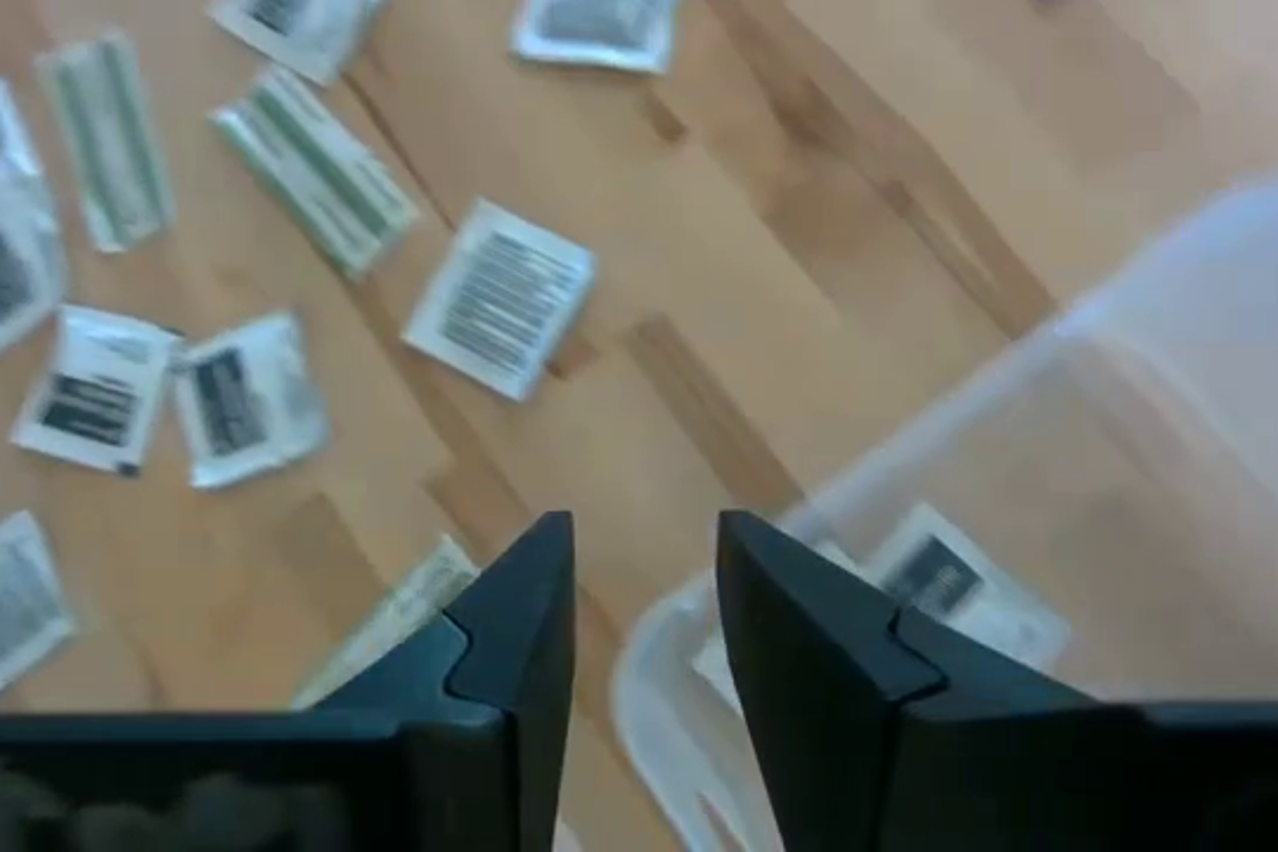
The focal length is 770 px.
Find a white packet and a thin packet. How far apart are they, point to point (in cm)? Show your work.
White packet: pixel (86, 417), depth ≈ 28.3 cm
Thin packet: pixel (611, 34), depth ≈ 27.3 cm
Gap in the image plane ≈ 23.7 cm
Depth gap = 28.3 − 27.3 = 1.0 cm
Straight-line distance = √(gap in the image plane² + depth gap²) = √(23.7² + 1.0²) = 23.7 cm
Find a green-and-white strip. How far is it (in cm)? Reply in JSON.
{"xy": [91, 72], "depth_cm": 30.5}
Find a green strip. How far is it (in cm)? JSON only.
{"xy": [266, 102], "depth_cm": 29.1}
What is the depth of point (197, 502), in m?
0.274
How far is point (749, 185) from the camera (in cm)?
26.0
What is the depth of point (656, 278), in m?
0.261
